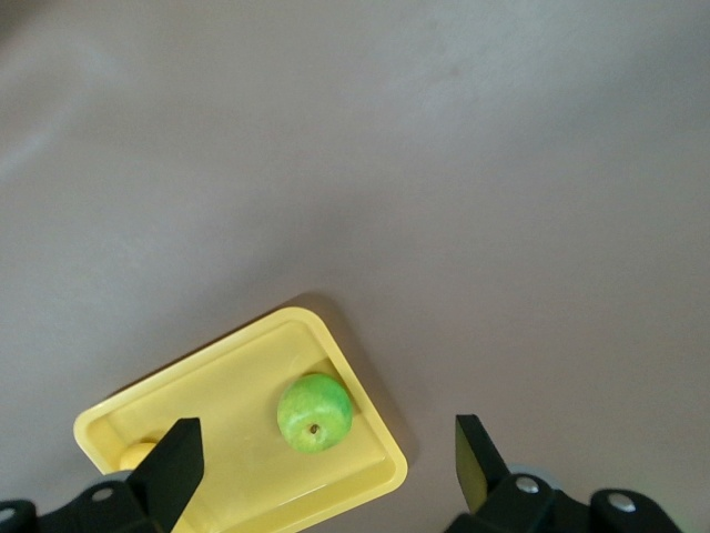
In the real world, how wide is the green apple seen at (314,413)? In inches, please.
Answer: About 3.1 inches.
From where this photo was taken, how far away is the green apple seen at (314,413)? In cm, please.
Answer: The camera is 44.6 centimeters from the green apple seen at (314,413).
